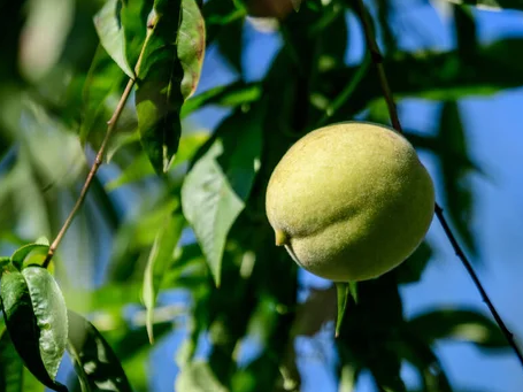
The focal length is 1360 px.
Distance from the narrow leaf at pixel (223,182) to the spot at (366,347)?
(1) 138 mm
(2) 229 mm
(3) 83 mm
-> 3
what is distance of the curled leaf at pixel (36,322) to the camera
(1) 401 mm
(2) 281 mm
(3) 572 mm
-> 1
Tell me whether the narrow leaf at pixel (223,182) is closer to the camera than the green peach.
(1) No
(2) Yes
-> 1
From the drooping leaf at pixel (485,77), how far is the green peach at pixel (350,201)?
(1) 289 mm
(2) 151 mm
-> 2
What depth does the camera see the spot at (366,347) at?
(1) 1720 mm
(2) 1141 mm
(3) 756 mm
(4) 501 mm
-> 4
